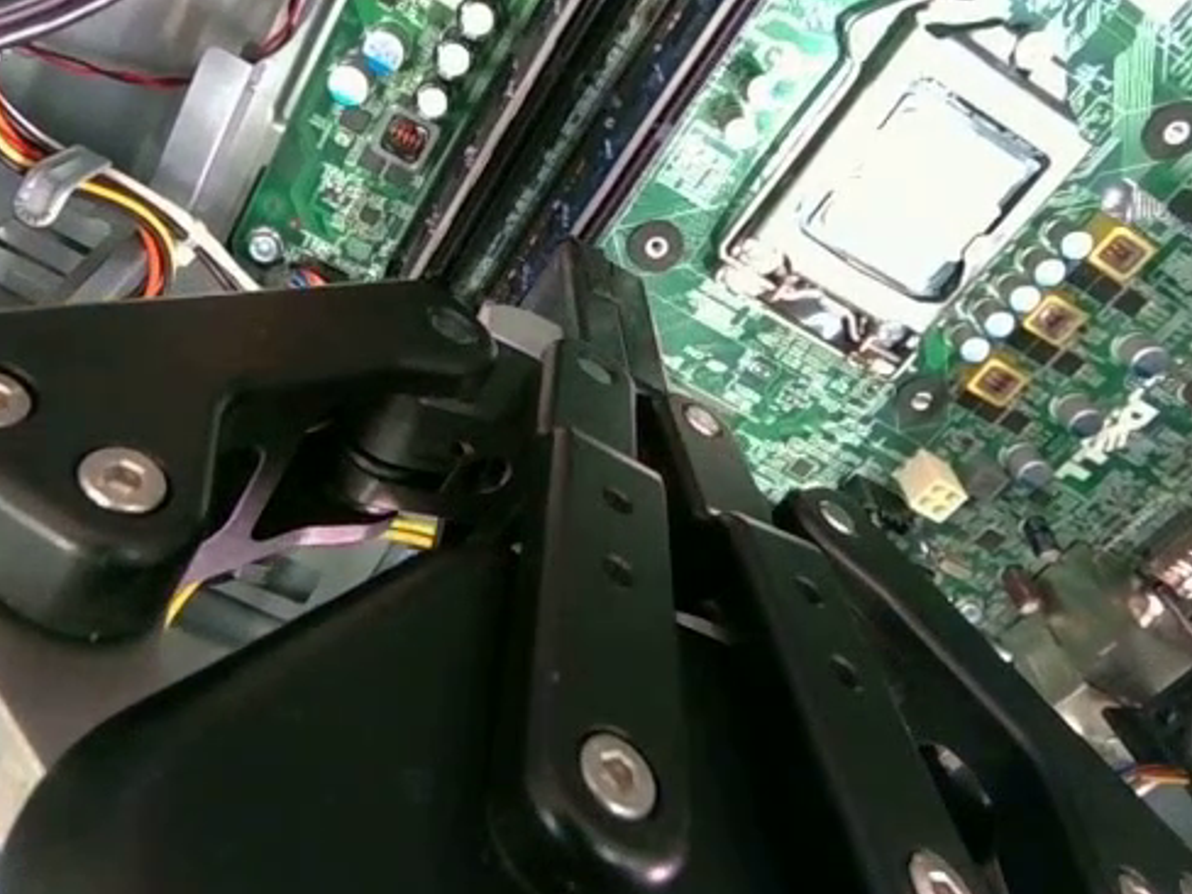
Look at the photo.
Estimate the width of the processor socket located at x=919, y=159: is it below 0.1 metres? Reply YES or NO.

YES

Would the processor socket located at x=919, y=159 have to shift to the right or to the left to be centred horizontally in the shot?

left

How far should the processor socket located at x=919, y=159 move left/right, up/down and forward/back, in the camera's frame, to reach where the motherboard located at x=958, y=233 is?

0.011 metres to the right, then 0.014 metres down, then 0.008 metres forward

